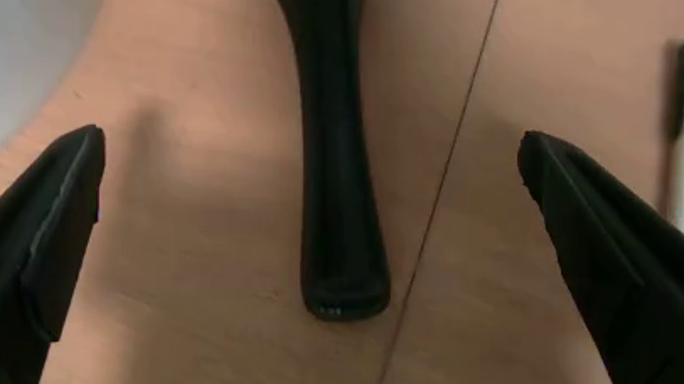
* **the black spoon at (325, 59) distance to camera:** 15.2cm
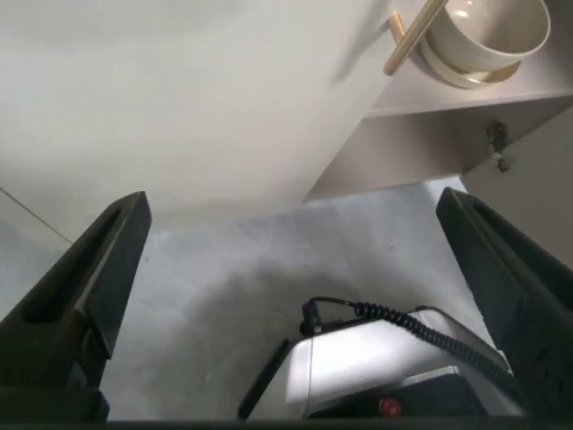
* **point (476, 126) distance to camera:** 77.7cm
